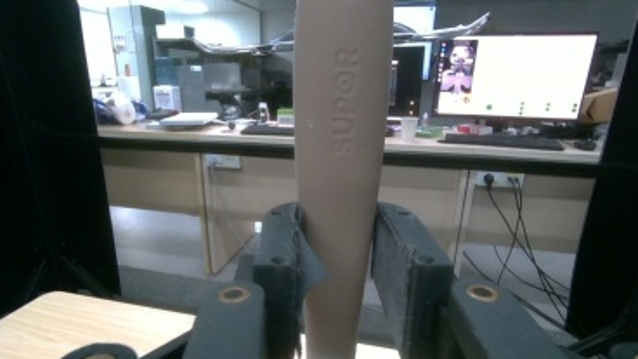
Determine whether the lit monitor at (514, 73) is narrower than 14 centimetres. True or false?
False.

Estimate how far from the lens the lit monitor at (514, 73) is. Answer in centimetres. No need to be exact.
About 161 centimetres.

